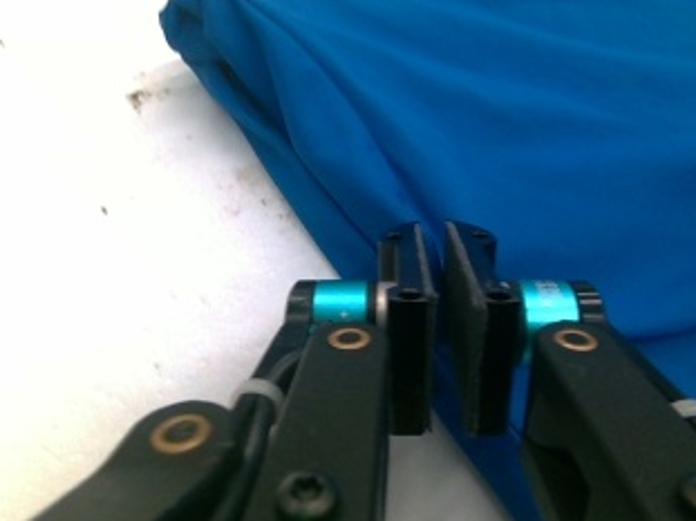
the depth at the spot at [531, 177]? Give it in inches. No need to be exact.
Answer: 5
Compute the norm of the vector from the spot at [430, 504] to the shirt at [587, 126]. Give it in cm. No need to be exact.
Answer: 11
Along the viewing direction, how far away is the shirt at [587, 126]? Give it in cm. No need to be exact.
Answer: 14
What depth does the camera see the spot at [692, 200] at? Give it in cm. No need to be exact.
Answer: 12
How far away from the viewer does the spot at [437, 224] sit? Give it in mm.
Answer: 113
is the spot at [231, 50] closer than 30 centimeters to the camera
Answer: yes
